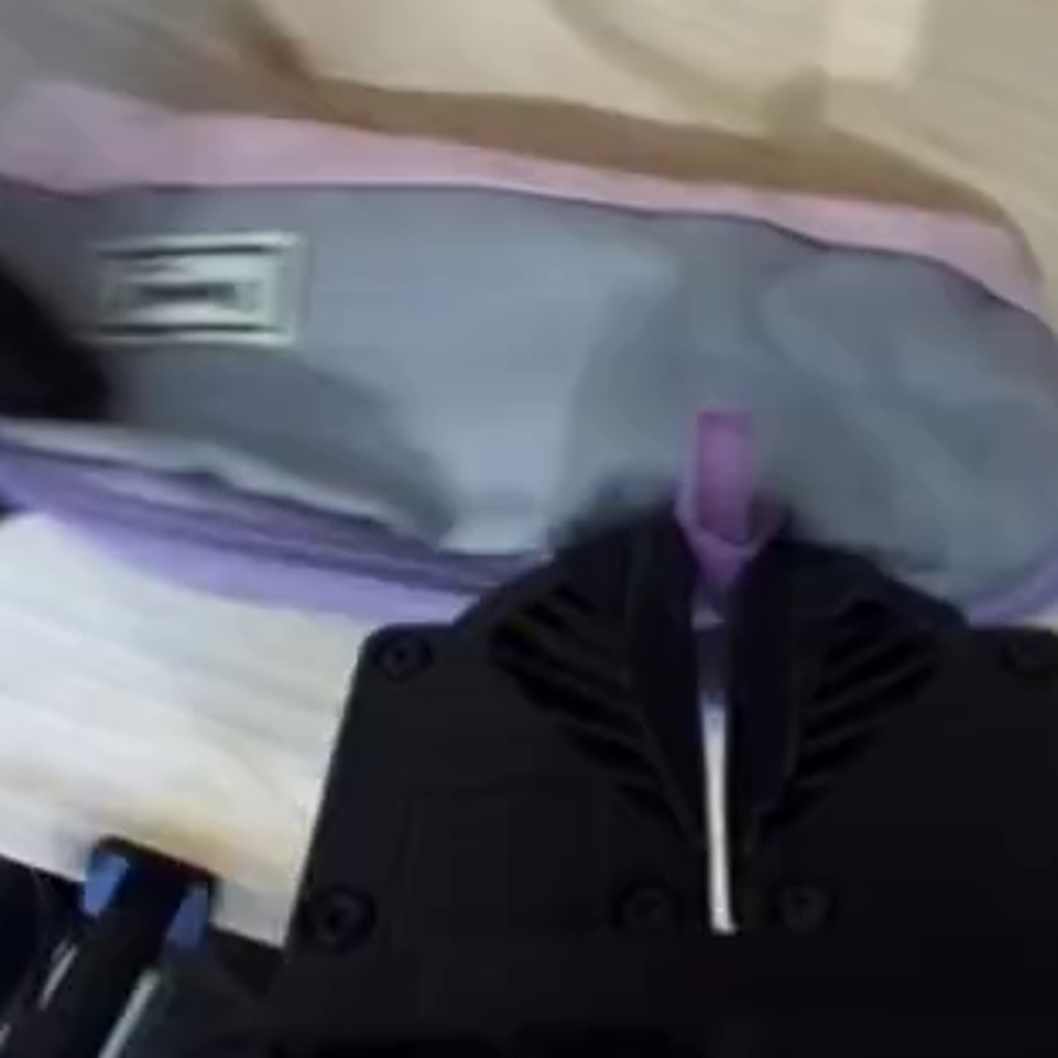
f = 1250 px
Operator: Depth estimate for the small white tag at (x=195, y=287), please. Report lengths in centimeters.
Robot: 22.3
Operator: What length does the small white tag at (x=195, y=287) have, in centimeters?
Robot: 3.6
